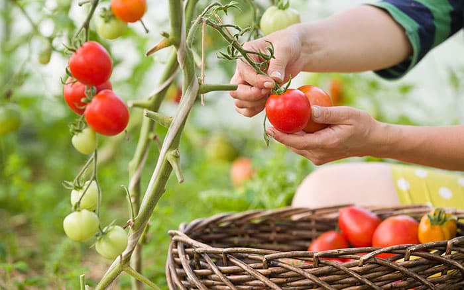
Operator: Please tell me how long the red tomato at x=396, y=232 is. (Unit: cm) Return JSON.
Robot: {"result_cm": 7.0}
Operator: Compute the norm of the vector from the ripe red tomato at x=315, y=101 to the red tomato at x=396, y=232. (Unit: cm) Return JSON.
Robot: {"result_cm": 26.0}
Operator: What length does the ripe red tomato at x=315, y=101 have (cm)? Return JSON.
Robot: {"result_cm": 5.8}
